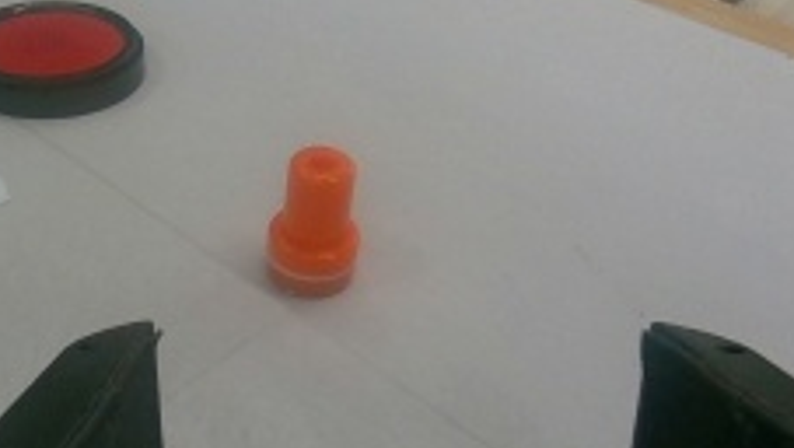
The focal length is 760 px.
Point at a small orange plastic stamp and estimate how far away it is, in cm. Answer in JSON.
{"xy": [316, 222], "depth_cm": 20.1}
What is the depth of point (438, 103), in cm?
29.7
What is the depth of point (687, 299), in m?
0.230
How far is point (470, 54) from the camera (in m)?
0.330
